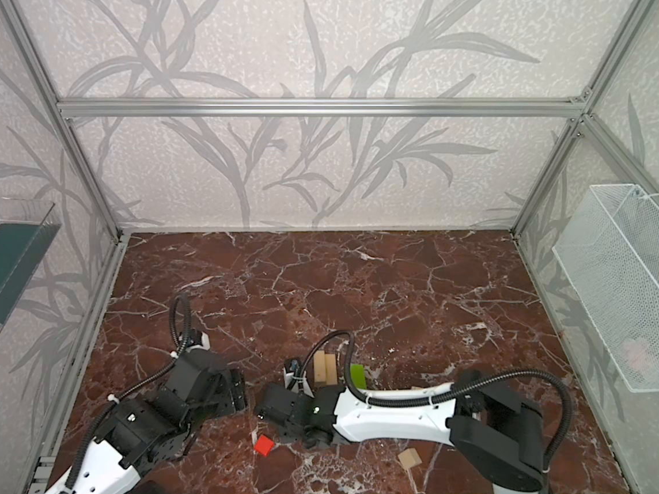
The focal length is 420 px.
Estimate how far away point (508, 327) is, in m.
1.037
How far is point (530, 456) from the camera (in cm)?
47.0
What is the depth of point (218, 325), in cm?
103.7
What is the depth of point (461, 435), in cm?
46.5
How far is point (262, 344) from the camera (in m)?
1.009
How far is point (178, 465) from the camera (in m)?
0.829
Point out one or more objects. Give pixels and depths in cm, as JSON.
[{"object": "small wood cube", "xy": [410, 458], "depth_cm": 82.6}, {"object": "red block", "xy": [264, 444], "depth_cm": 84.9}]
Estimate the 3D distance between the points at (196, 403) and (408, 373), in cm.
54.6
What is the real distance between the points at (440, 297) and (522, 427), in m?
0.617
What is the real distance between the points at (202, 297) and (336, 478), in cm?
53.4
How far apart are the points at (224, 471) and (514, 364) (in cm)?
67.8
